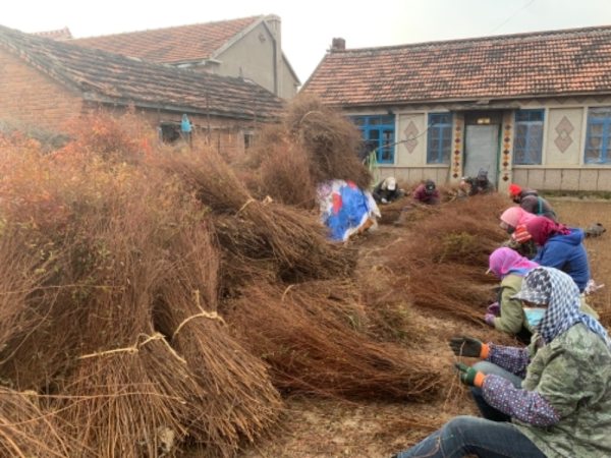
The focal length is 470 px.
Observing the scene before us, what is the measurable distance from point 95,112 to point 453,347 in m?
9.18

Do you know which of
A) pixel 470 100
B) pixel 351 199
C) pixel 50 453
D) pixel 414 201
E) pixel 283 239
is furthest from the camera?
pixel 470 100

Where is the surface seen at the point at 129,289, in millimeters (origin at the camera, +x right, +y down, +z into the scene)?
(-1050, 362, 2814)

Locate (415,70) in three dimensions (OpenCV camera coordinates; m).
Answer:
(4.12, -5.91, 17.56)

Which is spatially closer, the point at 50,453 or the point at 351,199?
the point at 50,453

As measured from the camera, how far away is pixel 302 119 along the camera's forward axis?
755cm

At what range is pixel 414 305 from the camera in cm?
516

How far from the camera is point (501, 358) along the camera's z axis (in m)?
2.89

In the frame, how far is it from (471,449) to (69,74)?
10.7 meters

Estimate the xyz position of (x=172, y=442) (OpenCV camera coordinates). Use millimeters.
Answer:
(-722, 1160, 2559)

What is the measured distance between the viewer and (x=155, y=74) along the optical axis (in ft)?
45.4

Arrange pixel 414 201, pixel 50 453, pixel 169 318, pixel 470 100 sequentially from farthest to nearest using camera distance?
1. pixel 470 100
2. pixel 414 201
3. pixel 169 318
4. pixel 50 453

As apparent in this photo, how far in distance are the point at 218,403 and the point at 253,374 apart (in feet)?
0.96

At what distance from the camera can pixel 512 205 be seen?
371 inches

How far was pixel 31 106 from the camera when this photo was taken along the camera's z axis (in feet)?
35.2

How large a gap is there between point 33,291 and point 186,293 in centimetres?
94

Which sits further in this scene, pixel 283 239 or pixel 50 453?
pixel 283 239

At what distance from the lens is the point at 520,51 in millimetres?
16688

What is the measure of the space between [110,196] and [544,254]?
3722 millimetres

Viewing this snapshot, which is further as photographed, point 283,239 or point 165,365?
point 283,239

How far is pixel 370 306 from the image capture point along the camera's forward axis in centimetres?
432

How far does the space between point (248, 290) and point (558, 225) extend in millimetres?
3056

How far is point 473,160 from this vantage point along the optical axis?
16016 mm
